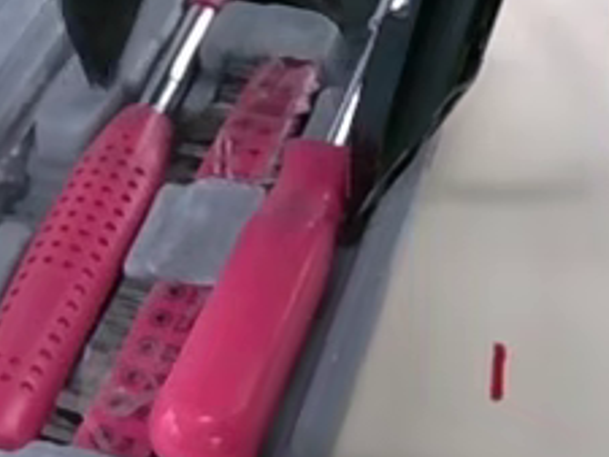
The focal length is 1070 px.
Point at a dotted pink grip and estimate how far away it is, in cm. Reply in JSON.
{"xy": [9, 382], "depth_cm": 22.1}
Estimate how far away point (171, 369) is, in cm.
22.3
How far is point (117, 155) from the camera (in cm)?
25.9
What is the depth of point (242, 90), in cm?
28.1
